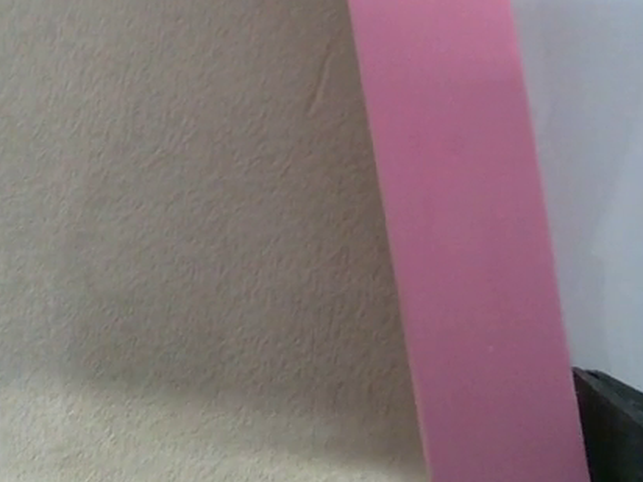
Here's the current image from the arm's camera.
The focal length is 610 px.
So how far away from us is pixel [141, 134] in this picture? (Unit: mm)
Approximately 106 millimetres.
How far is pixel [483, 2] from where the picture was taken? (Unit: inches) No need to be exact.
Its depth is about 3 inches.
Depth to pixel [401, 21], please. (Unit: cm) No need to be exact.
8 centimetres from the camera.
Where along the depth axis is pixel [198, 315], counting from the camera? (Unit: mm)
Somewhere near 109 millimetres.
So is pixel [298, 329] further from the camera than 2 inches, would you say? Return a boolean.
true
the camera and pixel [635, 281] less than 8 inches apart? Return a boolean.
true
